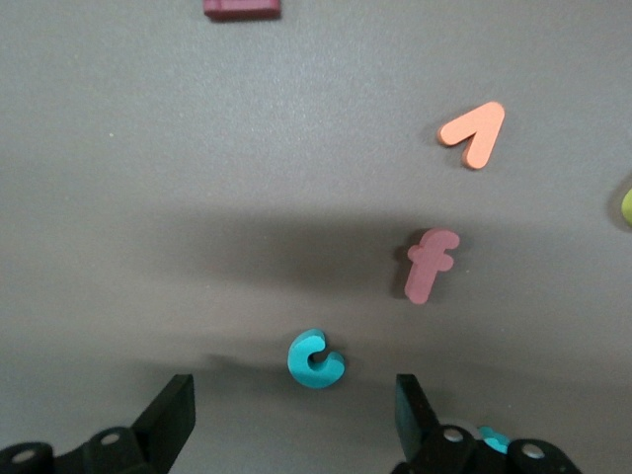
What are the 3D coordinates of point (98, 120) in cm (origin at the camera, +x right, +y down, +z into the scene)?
(-9.0, -4.9, 15.4)

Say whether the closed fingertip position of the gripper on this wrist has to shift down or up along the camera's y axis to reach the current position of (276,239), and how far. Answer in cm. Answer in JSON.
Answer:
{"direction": "up", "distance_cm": 6.3}

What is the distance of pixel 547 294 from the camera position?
168 mm

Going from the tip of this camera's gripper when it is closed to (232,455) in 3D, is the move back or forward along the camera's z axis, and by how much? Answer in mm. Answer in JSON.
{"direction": "forward", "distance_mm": 19}

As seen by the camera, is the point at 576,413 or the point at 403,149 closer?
the point at 403,149

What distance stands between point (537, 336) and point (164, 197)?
17.5cm

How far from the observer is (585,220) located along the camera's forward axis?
6.35 inches

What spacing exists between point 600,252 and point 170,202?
0.186m

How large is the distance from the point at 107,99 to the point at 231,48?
5.4 centimetres

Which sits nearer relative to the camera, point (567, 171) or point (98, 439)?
point (98, 439)

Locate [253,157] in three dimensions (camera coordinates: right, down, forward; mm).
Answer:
(-27, -34, 157)

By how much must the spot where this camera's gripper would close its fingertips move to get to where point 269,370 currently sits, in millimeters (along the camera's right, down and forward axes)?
(-13, -3, 11)

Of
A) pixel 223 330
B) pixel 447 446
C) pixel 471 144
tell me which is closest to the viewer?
pixel 447 446

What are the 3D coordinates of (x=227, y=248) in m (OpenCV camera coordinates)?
(-0.039, 0.003, 0.164)

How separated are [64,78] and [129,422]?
154mm

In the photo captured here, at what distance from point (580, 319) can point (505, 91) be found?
0.347ft

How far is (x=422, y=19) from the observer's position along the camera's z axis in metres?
0.146

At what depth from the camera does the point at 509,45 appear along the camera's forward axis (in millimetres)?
148

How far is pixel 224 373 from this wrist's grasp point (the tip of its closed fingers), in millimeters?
35

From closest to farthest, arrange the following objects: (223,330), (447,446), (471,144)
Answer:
(447,446), (471,144), (223,330)

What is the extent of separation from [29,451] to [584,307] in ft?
0.679

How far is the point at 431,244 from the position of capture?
0.156 m

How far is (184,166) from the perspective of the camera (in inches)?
6.21

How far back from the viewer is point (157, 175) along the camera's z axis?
15.8cm

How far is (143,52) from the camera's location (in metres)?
0.149

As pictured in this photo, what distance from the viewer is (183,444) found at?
14.0 cm
